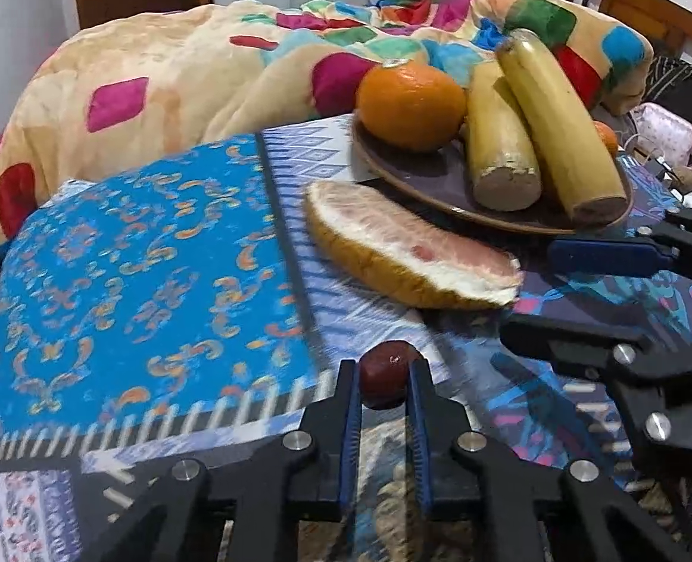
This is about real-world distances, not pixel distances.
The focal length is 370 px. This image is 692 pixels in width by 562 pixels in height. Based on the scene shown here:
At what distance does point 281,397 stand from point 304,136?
0.183 m

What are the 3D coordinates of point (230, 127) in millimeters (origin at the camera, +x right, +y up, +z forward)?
(-135, 174, 378)

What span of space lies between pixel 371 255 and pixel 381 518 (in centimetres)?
9.8

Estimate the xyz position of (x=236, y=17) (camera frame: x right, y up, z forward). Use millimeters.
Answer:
(-261, 579, 633)

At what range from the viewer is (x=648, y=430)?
0.062 metres

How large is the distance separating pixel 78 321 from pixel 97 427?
6.0 centimetres

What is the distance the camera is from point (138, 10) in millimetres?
1591

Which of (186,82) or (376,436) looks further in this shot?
(186,82)

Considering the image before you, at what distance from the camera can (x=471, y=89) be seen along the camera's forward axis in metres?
0.192

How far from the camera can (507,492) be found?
0.190 feet

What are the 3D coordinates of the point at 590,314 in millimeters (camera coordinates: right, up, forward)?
(115, -16, 145)

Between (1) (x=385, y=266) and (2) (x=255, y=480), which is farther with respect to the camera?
(1) (x=385, y=266)

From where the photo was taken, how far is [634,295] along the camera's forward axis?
5.95 inches

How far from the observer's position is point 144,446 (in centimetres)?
11.1

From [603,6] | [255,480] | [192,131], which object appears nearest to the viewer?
[255,480]

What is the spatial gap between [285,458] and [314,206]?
118 millimetres

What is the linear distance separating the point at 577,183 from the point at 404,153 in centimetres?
10.6

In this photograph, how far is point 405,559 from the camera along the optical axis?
0.088 metres

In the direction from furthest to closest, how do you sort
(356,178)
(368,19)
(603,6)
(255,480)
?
(603,6)
(368,19)
(356,178)
(255,480)

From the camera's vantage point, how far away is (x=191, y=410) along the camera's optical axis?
0.400ft

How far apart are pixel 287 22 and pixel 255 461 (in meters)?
0.922

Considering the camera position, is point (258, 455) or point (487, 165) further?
point (487, 165)

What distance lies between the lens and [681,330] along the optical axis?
13.6 cm
